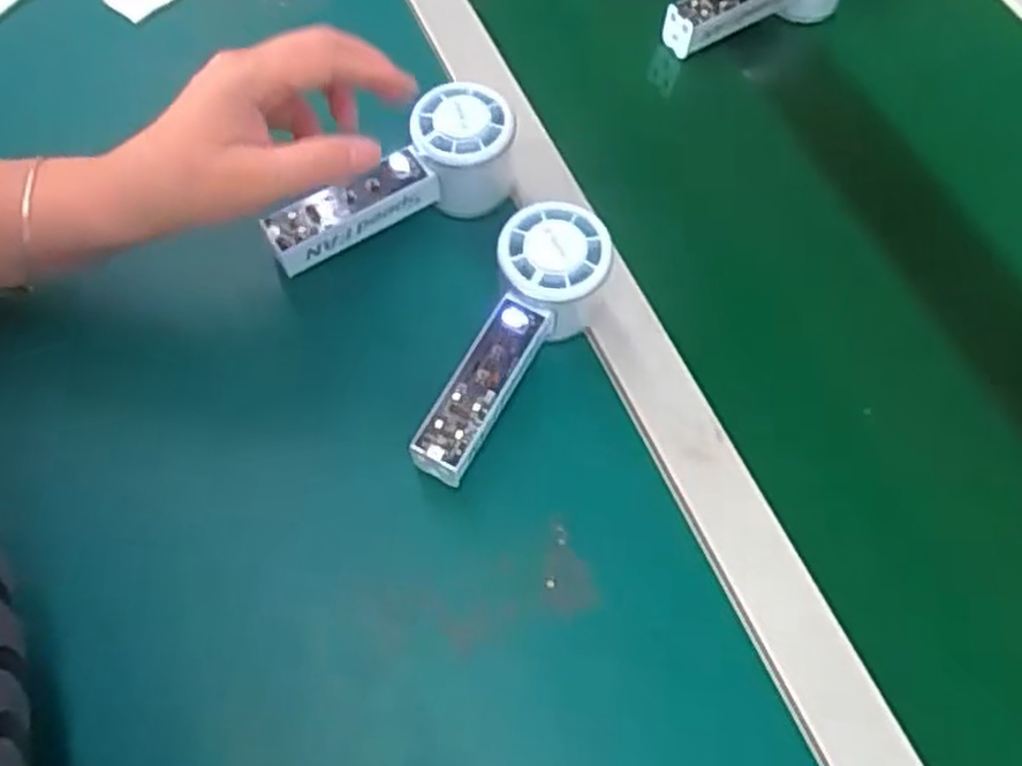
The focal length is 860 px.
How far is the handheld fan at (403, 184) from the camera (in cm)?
49.5
